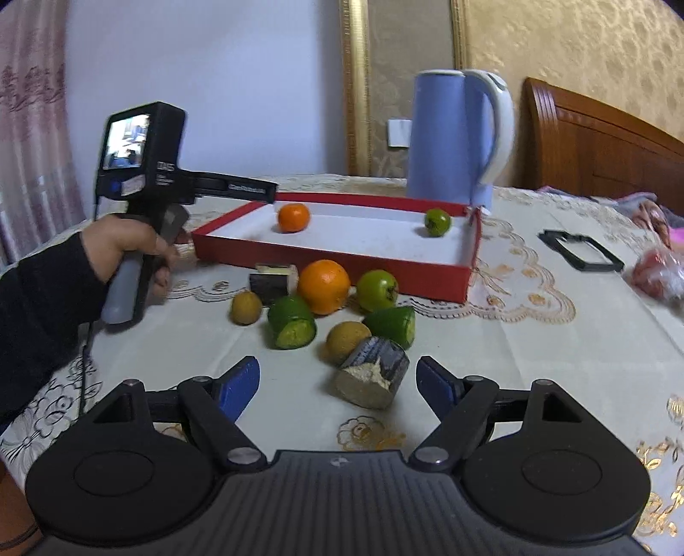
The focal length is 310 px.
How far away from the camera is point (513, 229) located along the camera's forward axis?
41.8cm

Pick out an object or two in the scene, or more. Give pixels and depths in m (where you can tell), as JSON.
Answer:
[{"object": "white floor", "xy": [370, 232], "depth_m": 0.409}, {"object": "wooden headboard", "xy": [599, 146]}, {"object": "blue electric kettle", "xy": [453, 137], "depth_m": 0.410}, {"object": "small tangerine", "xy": [293, 217], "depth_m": 0.407}, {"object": "small green fruit", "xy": [437, 221], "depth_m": 0.371}]

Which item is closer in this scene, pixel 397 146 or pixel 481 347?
pixel 481 347

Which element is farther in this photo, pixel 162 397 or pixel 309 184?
pixel 309 184

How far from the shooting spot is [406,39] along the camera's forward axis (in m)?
0.778

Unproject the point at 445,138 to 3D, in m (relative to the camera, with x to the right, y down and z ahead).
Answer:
(0.158, -0.214, 0.415)

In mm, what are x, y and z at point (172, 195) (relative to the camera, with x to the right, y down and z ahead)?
(-134, -72, 228)

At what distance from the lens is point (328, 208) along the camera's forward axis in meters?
0.473

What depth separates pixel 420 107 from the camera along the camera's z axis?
42.4cm

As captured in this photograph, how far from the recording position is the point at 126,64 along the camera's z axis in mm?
843

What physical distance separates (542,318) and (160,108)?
35.4cm

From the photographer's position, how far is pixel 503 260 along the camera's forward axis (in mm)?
333

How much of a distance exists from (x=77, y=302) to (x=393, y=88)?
99.1 centimetres

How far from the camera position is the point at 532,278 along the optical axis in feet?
0.962

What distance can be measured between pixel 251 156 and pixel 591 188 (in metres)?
1.277

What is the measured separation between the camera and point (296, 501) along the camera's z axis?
0.146ft

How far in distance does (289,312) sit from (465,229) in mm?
286

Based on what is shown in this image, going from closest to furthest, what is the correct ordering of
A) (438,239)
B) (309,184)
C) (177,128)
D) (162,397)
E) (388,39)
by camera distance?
(162,397)
(177,128)
(438,239)
(309,184)
(388,39)
